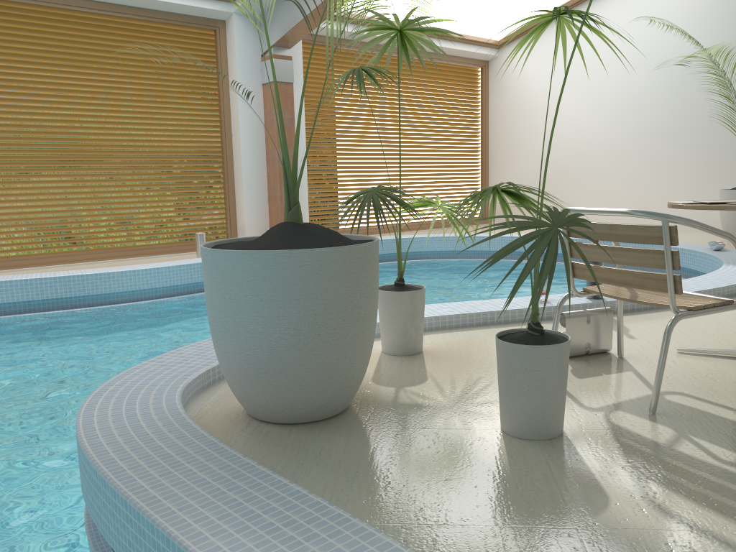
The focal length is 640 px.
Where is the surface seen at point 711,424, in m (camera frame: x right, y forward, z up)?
(1.18, 2.19, -0.51)

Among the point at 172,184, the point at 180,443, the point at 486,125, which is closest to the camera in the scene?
the point at 180,443

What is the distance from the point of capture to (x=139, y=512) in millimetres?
1554

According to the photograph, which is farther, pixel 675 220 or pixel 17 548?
pixel 675 220

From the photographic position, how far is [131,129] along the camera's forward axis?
799 centimetres

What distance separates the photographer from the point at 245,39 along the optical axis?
27.4ft

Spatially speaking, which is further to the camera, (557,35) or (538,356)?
(557,35)

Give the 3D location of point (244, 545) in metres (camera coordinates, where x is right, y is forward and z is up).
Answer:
(-0.27, 1.39, -0.59)

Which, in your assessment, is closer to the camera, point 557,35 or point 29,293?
point 557,35

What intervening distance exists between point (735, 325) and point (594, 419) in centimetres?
184

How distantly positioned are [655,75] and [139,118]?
7363 mm

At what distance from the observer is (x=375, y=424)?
2273 millimetres

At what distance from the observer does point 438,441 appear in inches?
83.0

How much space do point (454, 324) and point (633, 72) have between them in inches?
305

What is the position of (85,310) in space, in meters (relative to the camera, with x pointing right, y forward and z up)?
(-2.63, 5.92, -0.32)

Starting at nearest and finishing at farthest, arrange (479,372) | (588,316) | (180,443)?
(180,443)
(479,372)
(588,316)

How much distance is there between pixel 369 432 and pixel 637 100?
9142mm

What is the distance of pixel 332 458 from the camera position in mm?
2005

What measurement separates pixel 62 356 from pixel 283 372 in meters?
2.80

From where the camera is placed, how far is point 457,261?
8.79 metres

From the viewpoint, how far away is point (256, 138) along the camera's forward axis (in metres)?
8.59

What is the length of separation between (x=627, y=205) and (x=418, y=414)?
28.7 ft

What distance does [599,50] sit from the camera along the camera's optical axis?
10089mm
